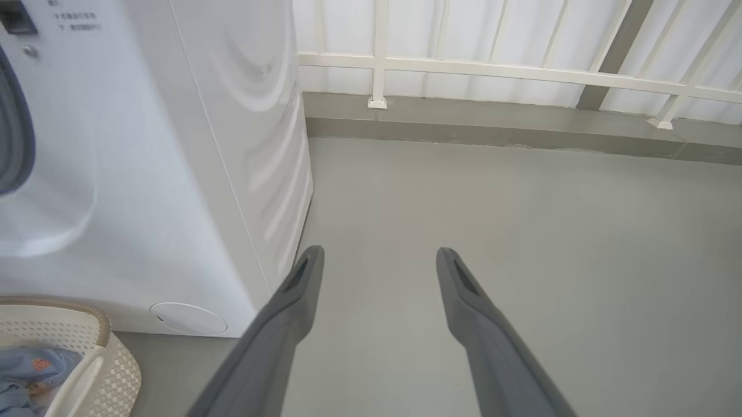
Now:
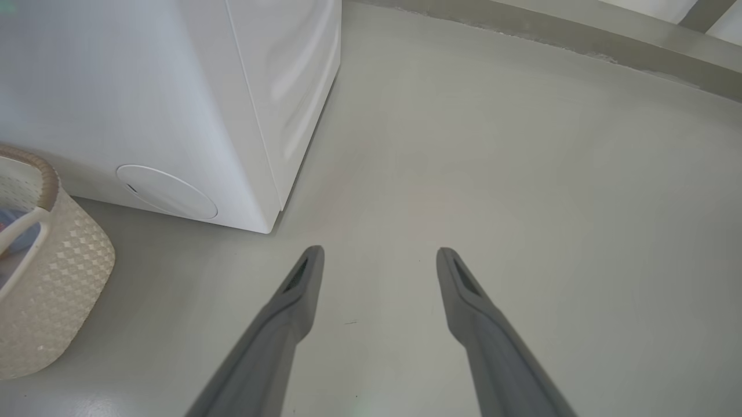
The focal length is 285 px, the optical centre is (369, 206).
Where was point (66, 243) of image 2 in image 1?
[112, 371]
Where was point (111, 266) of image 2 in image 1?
[139, 387]
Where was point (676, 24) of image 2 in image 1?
[573, 108]
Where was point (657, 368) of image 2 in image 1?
[605, 403]
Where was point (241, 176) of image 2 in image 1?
[246, 299]
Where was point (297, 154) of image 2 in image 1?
[286, 269]
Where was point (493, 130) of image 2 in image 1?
[440, 221]
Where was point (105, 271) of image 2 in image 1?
[135, 391]
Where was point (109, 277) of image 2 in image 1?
[136, 397]
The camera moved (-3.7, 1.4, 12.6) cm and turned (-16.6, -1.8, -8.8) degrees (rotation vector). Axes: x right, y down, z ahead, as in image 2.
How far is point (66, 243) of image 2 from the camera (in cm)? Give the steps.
In image 1: (112, 371)
Lens distortion: too large to triangulate
Depth ≈ 26.4 cm
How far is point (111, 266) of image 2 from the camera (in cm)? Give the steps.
In image 1: (139, 387)
Lens distortion: too large to triangulate
Depth ≈ 33.1 cm
